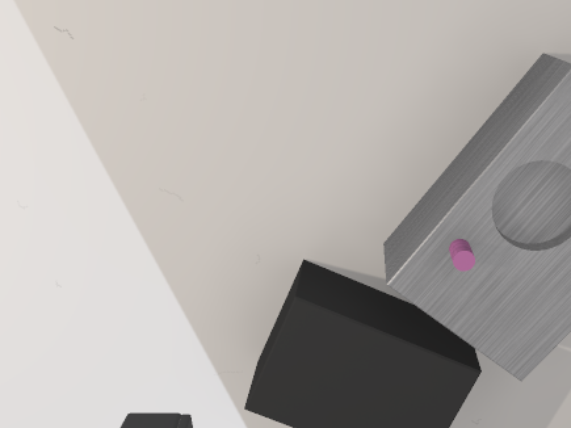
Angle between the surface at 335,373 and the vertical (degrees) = 90
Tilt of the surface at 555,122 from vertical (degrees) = 90
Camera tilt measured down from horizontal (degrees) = 71
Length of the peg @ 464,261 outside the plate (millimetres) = 12
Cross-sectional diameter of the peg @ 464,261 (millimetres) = 8
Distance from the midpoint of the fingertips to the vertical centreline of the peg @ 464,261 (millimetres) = 25
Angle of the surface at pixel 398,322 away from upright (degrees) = 0
